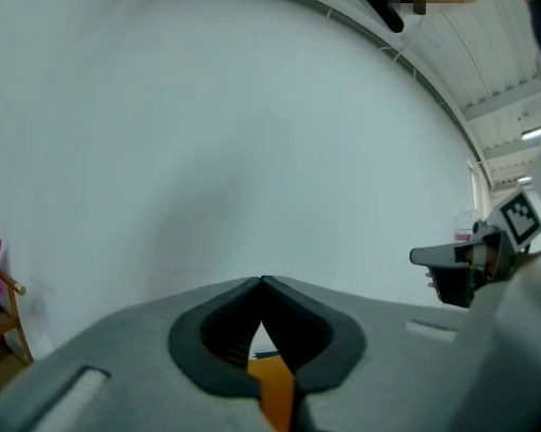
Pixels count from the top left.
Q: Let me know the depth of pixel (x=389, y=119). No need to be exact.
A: It's roughly 0.75 metres from the lens.
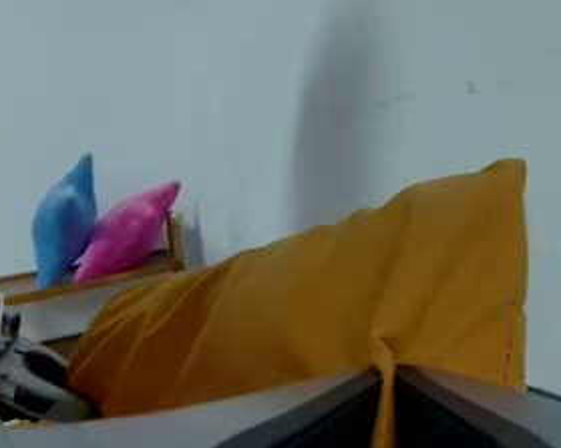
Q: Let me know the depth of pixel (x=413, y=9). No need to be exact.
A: It's roughly 0.26 metres from the lens.
